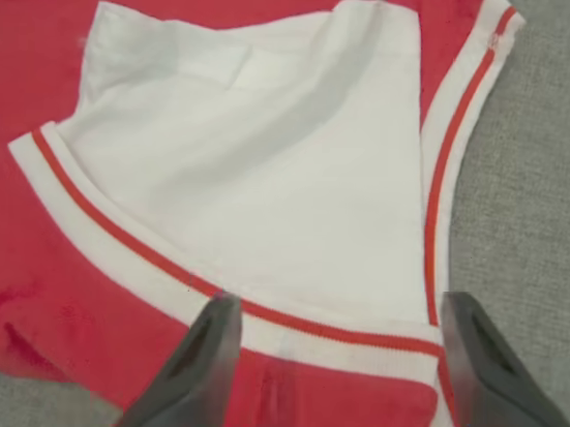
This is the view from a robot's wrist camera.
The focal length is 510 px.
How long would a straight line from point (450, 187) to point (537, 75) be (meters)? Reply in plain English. Taking depth into account, point (450, 187) and point (537, 75) are 0.054 meters apart.
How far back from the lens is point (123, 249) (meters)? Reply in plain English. The camera is separated from point (123, 249) by 0.172 meters.
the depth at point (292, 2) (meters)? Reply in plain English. Measured from the camera, point (292, 2) is 0.209 meters away.
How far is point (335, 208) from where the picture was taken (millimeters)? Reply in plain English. Looking through the camera, point (335, 208) is about 166 millimeters away.
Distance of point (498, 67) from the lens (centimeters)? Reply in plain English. Relative to the camera, point (498, 67) sits at a depth of 17.7 centimeters.
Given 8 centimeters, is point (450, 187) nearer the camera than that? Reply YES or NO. NO.
